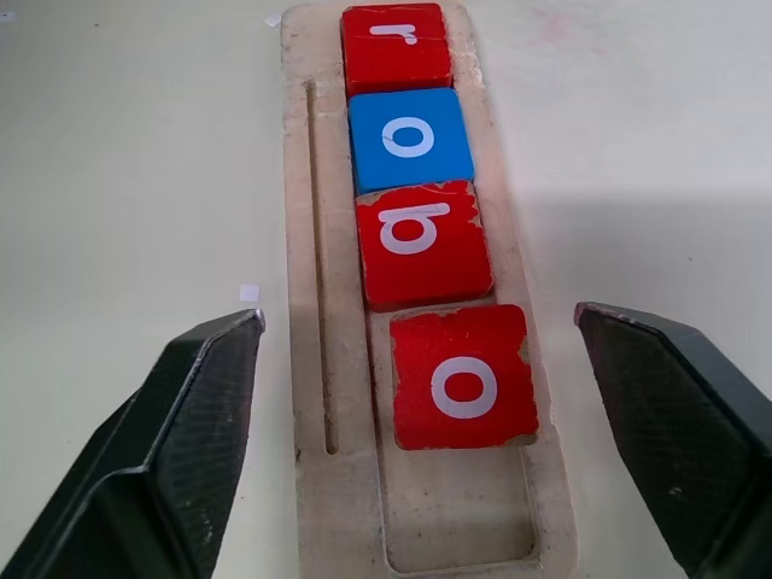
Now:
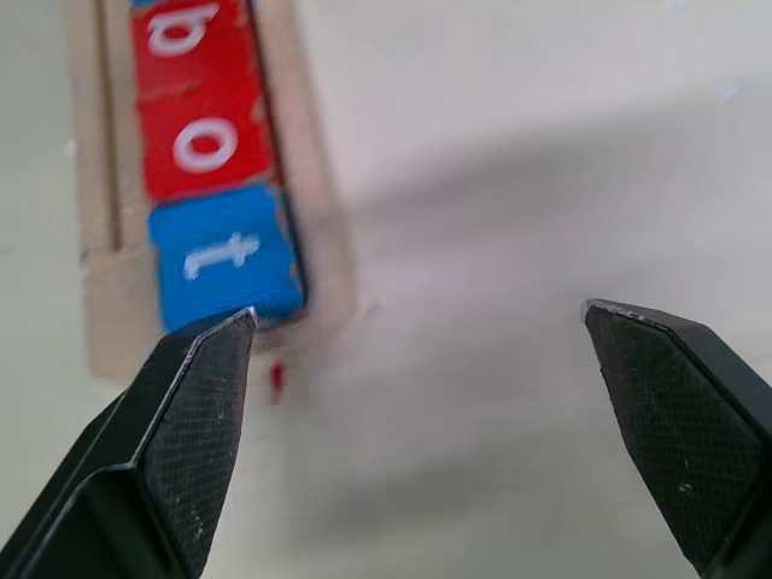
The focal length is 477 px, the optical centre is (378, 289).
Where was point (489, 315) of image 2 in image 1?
out of view
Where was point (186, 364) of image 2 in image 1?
on the gripper
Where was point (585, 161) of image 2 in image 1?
out of view
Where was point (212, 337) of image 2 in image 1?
on the gripper
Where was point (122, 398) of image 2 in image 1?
on the gripper
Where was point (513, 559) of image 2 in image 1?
out of view
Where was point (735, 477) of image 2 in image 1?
on the gripper
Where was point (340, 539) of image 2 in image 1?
out of view
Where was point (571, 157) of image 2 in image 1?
out of view
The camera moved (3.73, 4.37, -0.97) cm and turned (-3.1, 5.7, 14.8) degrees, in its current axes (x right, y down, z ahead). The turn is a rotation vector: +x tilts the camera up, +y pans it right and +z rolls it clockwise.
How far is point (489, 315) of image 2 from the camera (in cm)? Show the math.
Same point in image 1: out of view, so can't triangulate
Depth ≈ 10.6 cm
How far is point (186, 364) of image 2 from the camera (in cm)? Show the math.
Same point in image 1: it moves with the camera, so can't triangulate
Depth ≈ 6.8 cm
